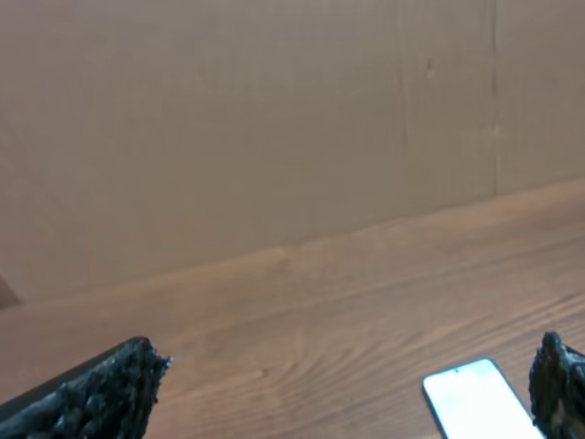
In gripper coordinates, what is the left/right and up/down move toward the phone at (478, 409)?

0.113 m to the right, 0.232 m down

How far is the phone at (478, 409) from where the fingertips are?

~0.309 m

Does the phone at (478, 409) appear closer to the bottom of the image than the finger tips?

yes

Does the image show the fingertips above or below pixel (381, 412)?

above

